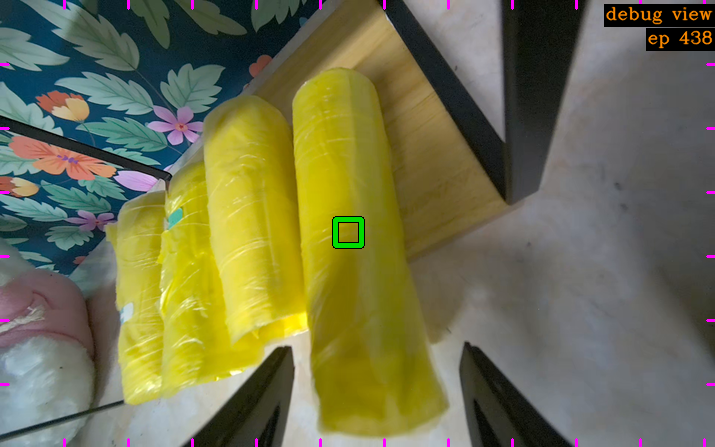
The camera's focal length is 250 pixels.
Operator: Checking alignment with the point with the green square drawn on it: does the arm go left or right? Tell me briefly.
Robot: Looks like left.
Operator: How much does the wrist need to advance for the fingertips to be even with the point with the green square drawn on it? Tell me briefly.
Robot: 27 mm more.
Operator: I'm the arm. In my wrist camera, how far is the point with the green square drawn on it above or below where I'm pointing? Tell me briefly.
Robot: 38 mm up relative to the gripper axis.
